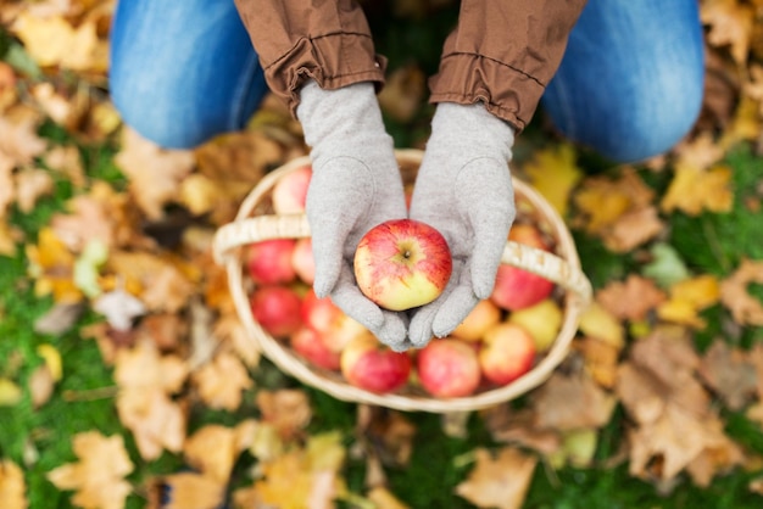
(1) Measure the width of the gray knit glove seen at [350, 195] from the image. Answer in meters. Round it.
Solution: 0.08 m, roughly.
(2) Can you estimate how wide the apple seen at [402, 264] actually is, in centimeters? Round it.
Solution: Around 8 cm across.
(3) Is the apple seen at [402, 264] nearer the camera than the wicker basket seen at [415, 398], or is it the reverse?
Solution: The apple is closer to the camera.
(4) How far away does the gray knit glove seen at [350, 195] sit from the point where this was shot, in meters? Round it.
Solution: It's roughly 0.83 m from the lens.
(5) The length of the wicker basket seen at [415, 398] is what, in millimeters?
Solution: Approximately 343 mm.
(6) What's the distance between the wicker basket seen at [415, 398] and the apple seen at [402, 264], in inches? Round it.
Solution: roughly 8 in
